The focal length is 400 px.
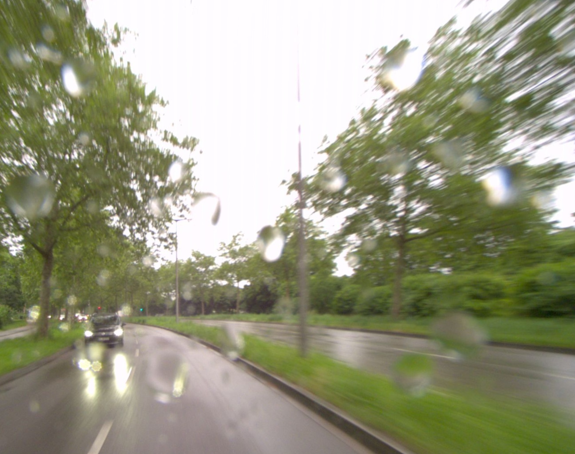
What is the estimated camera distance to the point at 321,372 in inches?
287

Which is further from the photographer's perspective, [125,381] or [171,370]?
[171,370]

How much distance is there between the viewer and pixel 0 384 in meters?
7.70

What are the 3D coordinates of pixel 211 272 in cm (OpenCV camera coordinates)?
(-1332, 738, 6926)

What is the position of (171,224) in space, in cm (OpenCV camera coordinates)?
(-732, -34, 2502)

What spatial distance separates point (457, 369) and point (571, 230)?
104ft

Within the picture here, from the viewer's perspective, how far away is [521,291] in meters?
28.1

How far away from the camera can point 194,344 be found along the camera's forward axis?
56.2 ft

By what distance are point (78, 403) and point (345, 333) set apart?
1671 cm

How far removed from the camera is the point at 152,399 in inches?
265

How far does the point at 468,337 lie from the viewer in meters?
16.4

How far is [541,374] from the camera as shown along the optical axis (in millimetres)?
9402

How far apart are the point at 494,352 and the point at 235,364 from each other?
7.31 metres

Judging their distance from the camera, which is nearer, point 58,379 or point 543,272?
point 58,379

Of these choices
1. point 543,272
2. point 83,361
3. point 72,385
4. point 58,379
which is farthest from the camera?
point 543,272

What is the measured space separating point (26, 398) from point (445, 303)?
29.9m

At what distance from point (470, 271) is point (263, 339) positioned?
98.1 ft

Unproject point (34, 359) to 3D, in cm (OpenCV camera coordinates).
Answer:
(-813, 407, 1107)

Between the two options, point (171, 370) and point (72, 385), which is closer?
point (72, 385)

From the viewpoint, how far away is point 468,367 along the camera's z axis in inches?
406

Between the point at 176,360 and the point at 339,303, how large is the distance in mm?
33406

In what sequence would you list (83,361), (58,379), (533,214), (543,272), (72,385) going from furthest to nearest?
(543,272) → (533,214) → (83,361) → (58,379) → (72,385)

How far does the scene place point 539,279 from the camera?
27715 mm
